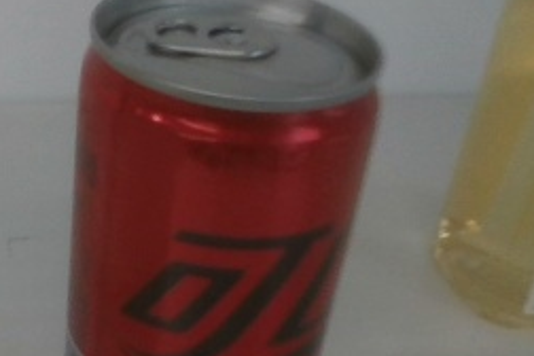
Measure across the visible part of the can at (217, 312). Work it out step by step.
Physical span ≈ 5.2 cm
Edges: (71, 288), (324, 330)
Span in the image = √((324 - 71)² + (330 - 288)²) = 256 px
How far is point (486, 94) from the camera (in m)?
0.339
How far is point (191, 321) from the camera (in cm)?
17.8
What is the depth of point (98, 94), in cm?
16.8
